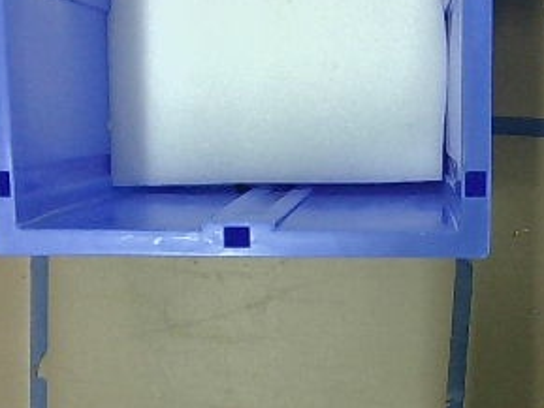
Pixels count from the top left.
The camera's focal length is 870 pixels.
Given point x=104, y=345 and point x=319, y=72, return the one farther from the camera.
Point x=104, y=345
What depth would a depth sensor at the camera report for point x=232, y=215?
38.8 cm
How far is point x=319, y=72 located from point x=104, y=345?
20.8 cm
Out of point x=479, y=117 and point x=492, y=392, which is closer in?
Point x=479, y=117
